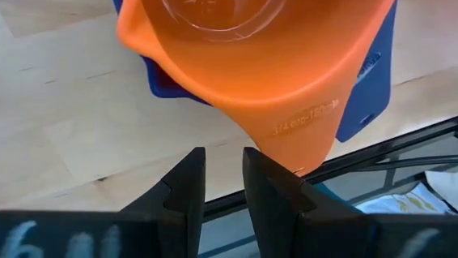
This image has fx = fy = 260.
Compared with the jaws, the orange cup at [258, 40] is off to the right.
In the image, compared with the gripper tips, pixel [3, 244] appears lower.
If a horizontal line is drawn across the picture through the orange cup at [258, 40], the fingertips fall below it.
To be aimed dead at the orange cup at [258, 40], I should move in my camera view up.
